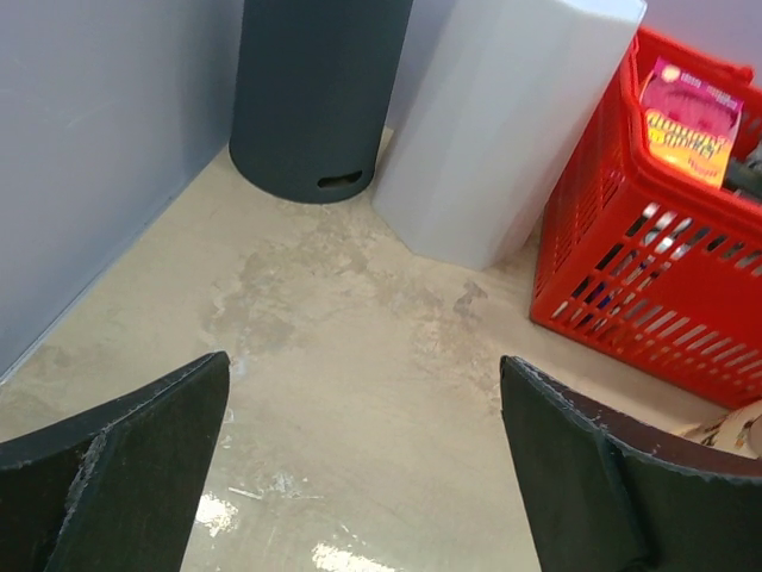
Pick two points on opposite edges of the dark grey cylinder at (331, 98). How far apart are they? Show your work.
Actual size ≈ 16.7 cm
Opposite edges: (236, 88), (388, 105)
Apparent size = √((388 - 236)² + (105 - 88)²) = 153 px
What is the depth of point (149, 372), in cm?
39.0
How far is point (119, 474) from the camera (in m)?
0.087
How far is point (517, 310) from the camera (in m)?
0.547
